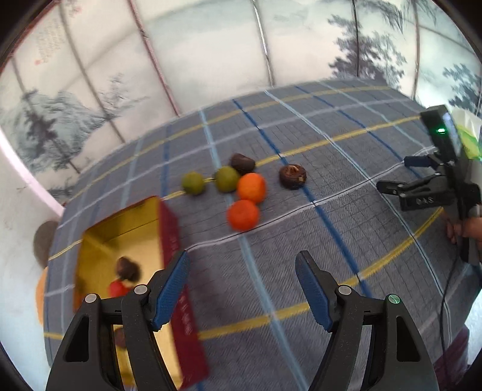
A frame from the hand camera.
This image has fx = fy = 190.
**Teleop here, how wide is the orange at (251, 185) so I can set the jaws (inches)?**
1.4 in

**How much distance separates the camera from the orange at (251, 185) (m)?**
0.224 m

